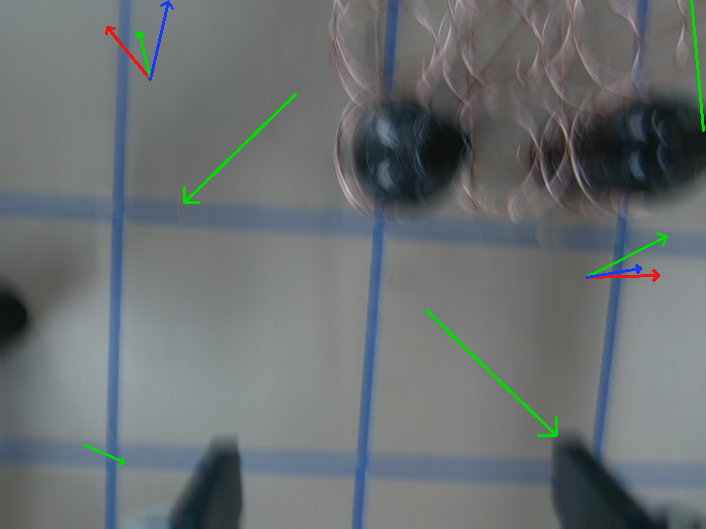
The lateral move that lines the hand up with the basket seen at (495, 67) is 11.6 centimetres right.
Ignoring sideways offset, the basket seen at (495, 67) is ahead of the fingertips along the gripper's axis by 32.8 centimetres.
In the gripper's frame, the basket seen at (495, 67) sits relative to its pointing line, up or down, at 21.0 centimetres up.
